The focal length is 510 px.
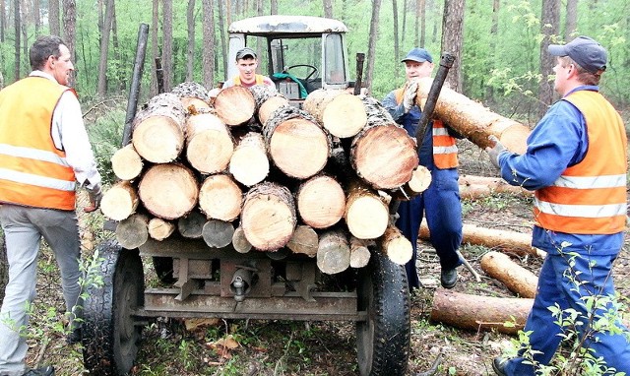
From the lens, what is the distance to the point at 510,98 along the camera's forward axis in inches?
802

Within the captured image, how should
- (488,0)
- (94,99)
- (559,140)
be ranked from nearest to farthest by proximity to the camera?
(559,140) < (94,99) < (488,0)

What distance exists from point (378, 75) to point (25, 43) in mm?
22535

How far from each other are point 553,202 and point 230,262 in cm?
203

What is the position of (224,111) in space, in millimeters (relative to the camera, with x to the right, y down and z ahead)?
(-621, -526, 3520)

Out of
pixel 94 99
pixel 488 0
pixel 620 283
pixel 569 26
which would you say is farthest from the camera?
pixel 488 0

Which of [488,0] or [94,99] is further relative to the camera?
[488,0]

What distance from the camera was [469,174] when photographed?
10234 millimetres

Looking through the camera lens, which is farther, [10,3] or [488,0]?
[10,3]

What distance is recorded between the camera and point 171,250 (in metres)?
3.29

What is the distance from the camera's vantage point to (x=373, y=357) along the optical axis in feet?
10.8

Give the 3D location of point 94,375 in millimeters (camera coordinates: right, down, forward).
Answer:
(-1423, 1213, 3301)

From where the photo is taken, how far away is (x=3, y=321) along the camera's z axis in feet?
10.4

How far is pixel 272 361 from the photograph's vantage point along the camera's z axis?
3.74 metres

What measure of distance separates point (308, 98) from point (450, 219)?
5.52 feet

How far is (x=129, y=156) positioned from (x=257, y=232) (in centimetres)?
85

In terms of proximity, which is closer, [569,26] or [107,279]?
[107,279]

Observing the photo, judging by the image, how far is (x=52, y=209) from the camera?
11.3ft

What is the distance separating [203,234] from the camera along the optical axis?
9.71 feet

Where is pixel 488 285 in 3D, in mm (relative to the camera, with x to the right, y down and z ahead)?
(1781, 1004, 5230)

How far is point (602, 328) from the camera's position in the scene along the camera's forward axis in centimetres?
255

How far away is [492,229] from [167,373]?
424 cm

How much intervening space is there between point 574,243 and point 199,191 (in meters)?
2.19
